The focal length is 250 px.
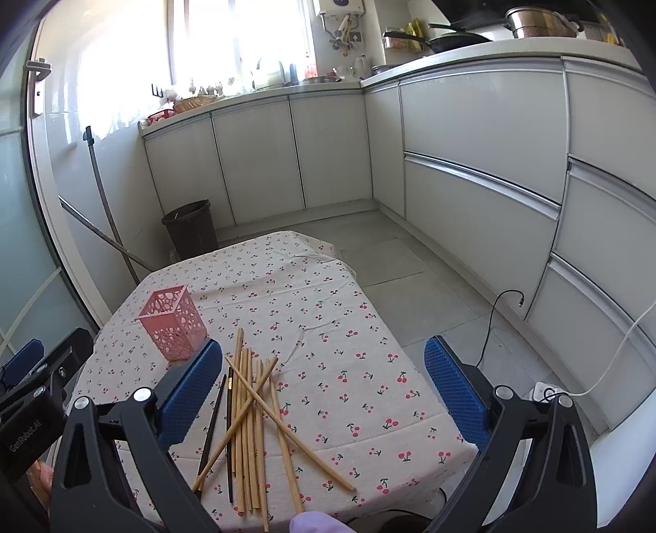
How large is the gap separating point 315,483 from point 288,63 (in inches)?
76.44

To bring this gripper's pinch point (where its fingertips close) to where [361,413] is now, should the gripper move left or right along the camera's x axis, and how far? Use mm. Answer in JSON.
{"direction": "right", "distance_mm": 43}

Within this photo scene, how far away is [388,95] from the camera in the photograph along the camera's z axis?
89.2cm

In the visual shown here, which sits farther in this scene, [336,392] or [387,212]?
[387,212]

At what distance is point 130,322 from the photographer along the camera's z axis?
1.456 feet

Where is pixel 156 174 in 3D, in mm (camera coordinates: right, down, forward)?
(-902, -522, 1067)

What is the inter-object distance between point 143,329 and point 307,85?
49.65 inches

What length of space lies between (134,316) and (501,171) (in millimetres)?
964

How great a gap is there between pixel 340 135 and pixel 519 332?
3.967 ft

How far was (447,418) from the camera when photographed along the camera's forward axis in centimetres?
22.8

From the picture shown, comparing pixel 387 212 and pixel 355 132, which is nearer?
pixel 355 132

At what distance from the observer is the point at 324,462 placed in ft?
0.694

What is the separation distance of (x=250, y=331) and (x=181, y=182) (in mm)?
1125

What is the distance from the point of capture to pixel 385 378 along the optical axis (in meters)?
0.295

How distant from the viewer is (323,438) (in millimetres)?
236

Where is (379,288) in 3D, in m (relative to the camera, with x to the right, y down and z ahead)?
(0.196, 0.059, 0.876)

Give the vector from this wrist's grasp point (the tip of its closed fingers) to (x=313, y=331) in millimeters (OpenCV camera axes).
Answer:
(-17, 56, 256)

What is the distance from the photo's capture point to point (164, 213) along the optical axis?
1.189m

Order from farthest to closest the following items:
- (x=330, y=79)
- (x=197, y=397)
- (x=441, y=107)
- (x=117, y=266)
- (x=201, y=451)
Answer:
(x=330, y=79) > (x=117, y=266) > (x=441, y=107) > (x=201, y=451) > (x=197, y=397)

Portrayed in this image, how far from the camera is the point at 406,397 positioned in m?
0.265

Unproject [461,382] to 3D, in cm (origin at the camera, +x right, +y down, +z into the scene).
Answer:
(4.9, 4.0, 7.5)

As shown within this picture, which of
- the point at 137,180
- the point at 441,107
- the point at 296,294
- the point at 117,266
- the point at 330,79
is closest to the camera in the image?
the point at 296,294

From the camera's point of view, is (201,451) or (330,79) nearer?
(201,451)

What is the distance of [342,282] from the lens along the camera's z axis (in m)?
0.483

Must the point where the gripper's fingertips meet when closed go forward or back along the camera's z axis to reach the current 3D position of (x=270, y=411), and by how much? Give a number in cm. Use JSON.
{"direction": "forward", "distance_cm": 12.7}

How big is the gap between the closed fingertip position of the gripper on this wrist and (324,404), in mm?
192

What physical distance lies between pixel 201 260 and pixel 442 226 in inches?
31.82
